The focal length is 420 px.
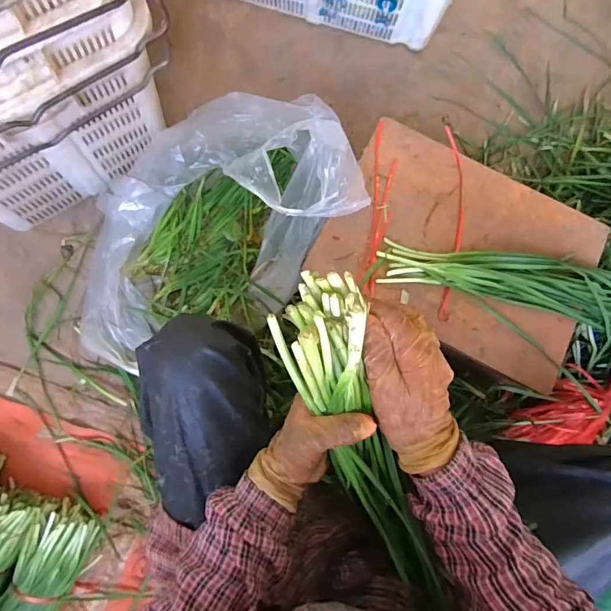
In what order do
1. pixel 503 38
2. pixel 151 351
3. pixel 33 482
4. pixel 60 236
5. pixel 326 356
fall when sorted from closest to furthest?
pixel 326 356
pixel 151 351
pixel 33 482
pixel 60 236
pixel 503 38

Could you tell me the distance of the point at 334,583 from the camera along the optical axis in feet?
1.433

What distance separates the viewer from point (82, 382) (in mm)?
844

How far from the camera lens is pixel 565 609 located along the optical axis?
32.0 centimetres

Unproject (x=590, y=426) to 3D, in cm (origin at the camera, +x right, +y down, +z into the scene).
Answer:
(52.7, 22.5, 75.8)

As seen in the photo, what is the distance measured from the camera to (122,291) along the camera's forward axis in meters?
0.826

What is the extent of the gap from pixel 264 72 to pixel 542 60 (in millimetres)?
726

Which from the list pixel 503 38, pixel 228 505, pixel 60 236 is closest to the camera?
pixel 228 505

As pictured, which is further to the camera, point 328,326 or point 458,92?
point 458,92

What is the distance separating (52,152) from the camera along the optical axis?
29.38 inches

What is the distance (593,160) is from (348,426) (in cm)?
104.9

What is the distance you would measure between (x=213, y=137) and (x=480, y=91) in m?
0.740

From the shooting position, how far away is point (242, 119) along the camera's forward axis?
2.488ft

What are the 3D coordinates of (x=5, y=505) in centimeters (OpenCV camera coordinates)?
(-52.6, 35.2, 73.1)

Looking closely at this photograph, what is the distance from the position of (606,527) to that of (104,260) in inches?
35.11

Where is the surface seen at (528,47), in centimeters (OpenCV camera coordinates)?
(58.5, -67.6, 110.1)

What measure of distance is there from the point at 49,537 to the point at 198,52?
3.494ft

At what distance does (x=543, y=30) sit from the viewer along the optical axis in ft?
3.667

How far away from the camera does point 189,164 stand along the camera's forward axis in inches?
30.97

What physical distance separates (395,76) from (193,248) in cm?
67.3

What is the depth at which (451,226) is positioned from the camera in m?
0.709

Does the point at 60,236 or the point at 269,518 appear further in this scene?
the point at 60,236
